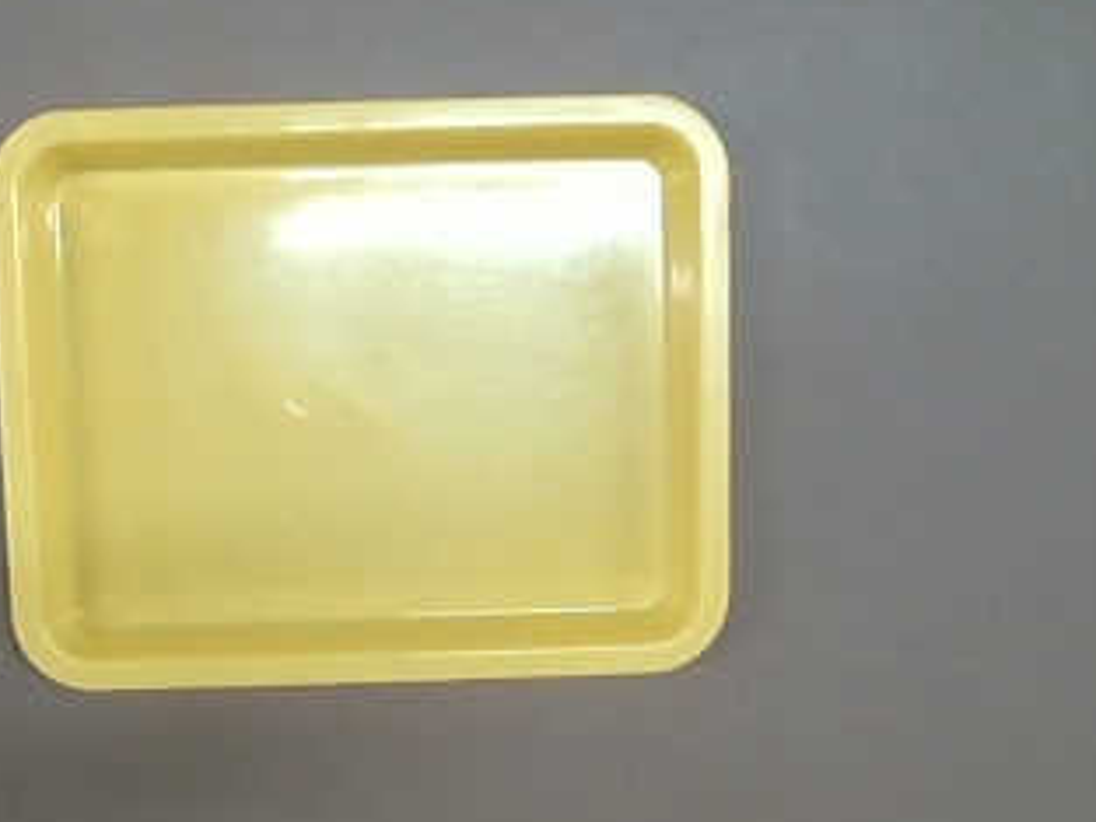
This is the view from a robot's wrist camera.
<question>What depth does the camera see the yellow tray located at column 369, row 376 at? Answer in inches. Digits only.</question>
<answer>25.2</answer>
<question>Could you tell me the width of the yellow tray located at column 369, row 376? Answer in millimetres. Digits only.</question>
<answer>330</answer>
